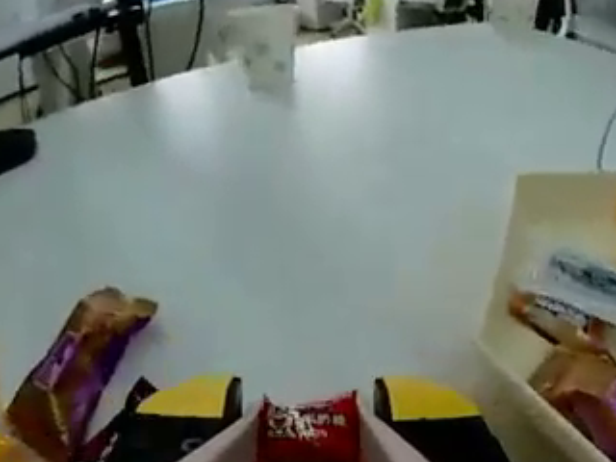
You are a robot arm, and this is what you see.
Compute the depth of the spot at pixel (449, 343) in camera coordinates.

Maybe 15.6 cm.

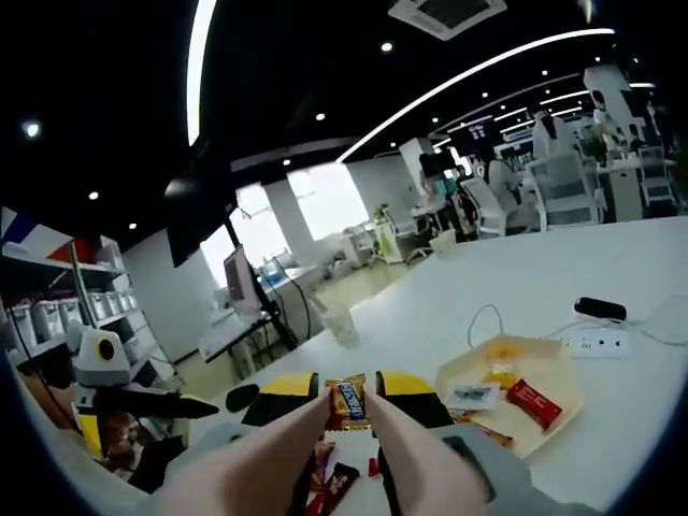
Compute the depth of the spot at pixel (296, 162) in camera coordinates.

Maybe 482.6 cm.

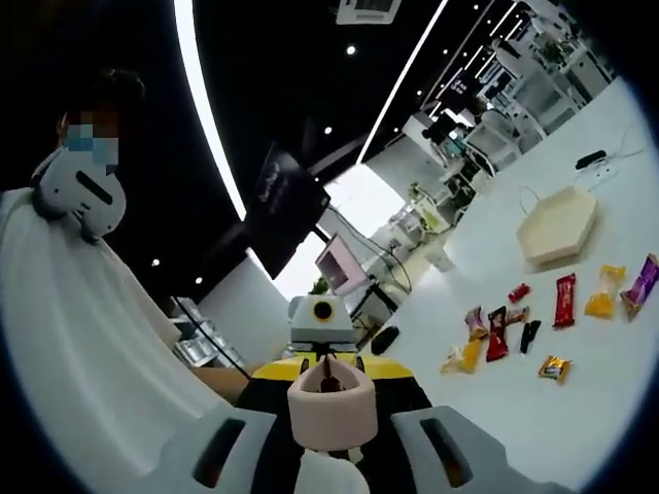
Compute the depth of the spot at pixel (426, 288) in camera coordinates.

Maybe 64.4 cm.

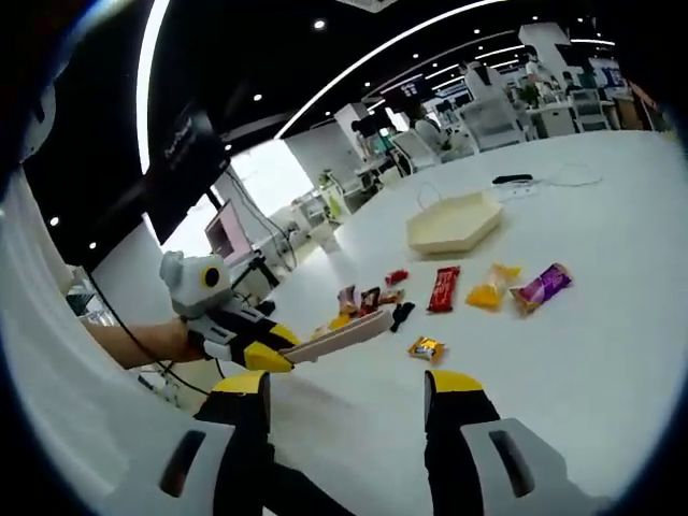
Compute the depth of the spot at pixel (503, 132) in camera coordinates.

Maybe 120.8 cm.

